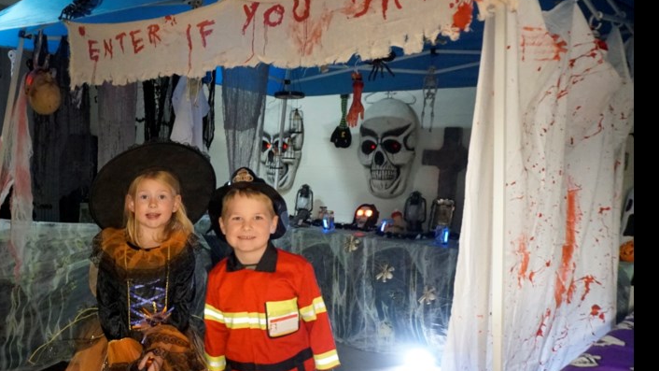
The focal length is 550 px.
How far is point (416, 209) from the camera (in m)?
4.75
